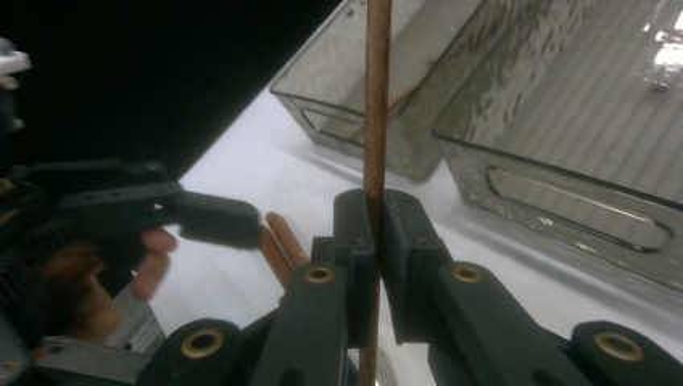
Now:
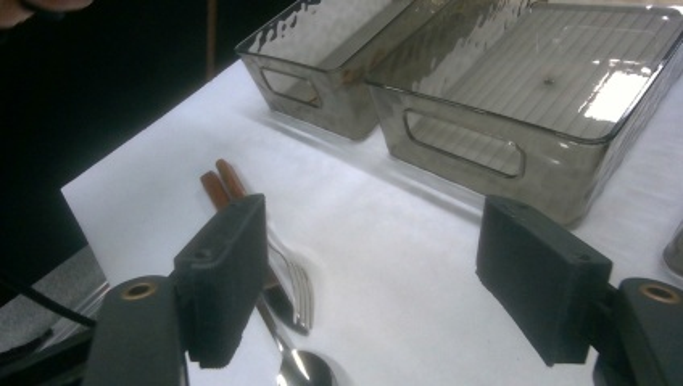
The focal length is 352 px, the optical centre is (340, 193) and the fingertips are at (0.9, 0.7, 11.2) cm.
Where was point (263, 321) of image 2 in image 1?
out of view
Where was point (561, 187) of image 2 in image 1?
out of view
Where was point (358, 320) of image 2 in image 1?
out of view
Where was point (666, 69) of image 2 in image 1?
out of view
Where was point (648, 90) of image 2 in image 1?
out of view
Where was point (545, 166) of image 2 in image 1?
out of view
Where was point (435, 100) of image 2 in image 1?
[532, 163]
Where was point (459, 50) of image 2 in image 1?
[533, 58]
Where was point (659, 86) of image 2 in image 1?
out of view
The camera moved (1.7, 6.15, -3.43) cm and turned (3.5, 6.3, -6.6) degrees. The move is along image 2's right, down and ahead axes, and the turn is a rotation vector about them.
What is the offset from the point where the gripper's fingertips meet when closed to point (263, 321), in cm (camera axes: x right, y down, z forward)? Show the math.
Match in image 1: out of view, so can't triangulate
Depth ≈ 23.6 cm
Right of the camera = (x - centre x) · depth / focal length = (263 - 340) · 23.6 / 352 = -5.2 cm
Down from the camera = (y - centre y) · depth / focal length = (321 - 193) · 23.6 / 352 = 8.6 cm
From the fingertips = (right, down, depth) - fingertips = (-5.2, 8.6, 23.6) - (0.9, 0.7, 11.2) = (-6.1, 7.9, 12.4) cm
Would closing now pinch that exact spot? no
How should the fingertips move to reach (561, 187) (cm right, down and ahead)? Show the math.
Match in image 1: out of view, so can't triangulate
Depth ≈ 18.6 cm
Right of the camera = (x - centre x) · depth / focal length = (561 - 340) · 18.6 / 352 = 11.7 cm
Down from the camera = (y - centre y) · depth / focal length = (187 - 193) · 18.6 / 352 = -0.3 cm
From the fingertips = (right, down, depth) - fingertips = (11.7, -0.3, 18.6) - (0.9, 0.7, 11.2) = (10.8, -1.0, 7.4) cm
Would closing now pinch that exact spot? no
